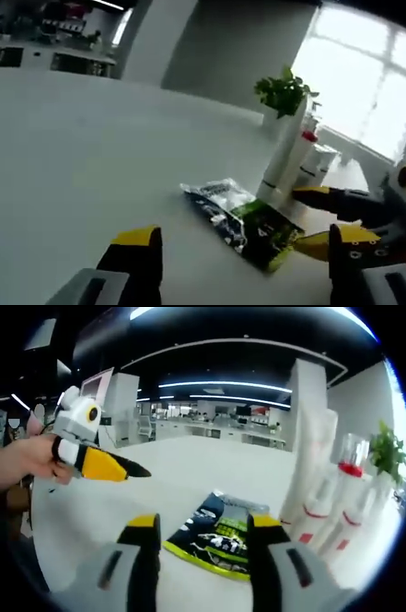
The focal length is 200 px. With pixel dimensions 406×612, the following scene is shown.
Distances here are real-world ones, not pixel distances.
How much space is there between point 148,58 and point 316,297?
117.90 inches

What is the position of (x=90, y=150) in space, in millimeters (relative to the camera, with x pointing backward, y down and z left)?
(-270, 0, 177)

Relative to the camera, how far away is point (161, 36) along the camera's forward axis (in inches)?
97.22

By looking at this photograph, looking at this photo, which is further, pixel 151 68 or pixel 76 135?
pixel 151 68

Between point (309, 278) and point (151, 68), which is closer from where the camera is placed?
point (309, 278)

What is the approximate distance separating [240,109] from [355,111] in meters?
1.451

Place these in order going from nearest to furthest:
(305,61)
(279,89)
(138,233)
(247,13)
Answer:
(138,233) → (279,89) → (305,61) → (247,13)

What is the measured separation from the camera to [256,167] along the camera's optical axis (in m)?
0.449

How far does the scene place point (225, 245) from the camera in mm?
196

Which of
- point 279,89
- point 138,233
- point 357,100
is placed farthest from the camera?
point 357,100

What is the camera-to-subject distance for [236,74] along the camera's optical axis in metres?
2.701

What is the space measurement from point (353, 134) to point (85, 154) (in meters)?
2.437

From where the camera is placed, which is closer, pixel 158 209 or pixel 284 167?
pixel 158 209

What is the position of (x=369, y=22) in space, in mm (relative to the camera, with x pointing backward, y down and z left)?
(-1372, -1667, -2024)

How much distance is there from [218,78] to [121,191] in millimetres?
2947

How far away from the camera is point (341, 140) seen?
6.060 feet

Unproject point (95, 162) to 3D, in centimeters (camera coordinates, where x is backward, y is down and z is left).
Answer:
(-25.0, 1.6, 15.5)

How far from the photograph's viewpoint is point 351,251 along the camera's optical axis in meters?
0.065

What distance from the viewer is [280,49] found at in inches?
88.23

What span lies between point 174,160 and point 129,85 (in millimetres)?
651

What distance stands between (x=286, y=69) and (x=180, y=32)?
2.340 m

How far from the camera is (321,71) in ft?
6.362

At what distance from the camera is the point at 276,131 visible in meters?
0.928
